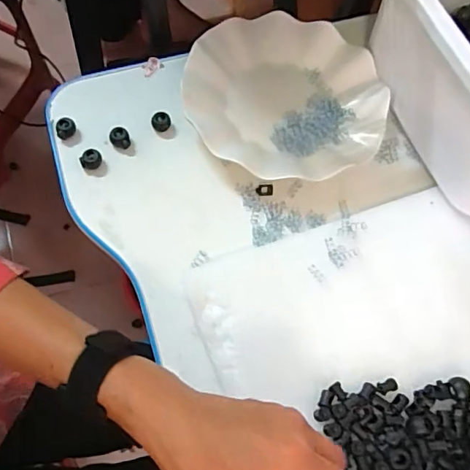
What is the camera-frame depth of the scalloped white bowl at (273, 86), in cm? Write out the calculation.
Edges: (182, 96), (390, 96)
Actual size across the view ≈ 19.5 cm
Size in the image = 390 − 182 = 208 px
Focal length ≈ 500 px
Depth = focal length × actual size ÷ size in the image = 500 × 19.5 ÷ 208 = 46.9 cm
